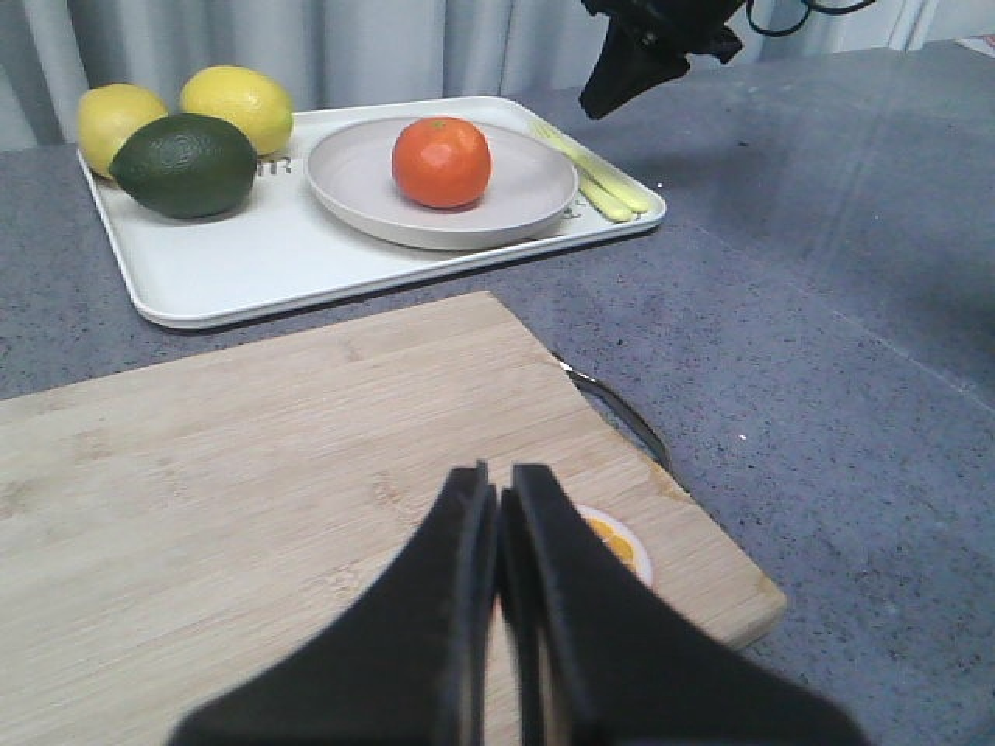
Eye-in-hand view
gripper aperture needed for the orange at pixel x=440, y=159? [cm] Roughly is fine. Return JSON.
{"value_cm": 7}
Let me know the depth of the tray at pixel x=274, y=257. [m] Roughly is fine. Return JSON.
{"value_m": 0.49}
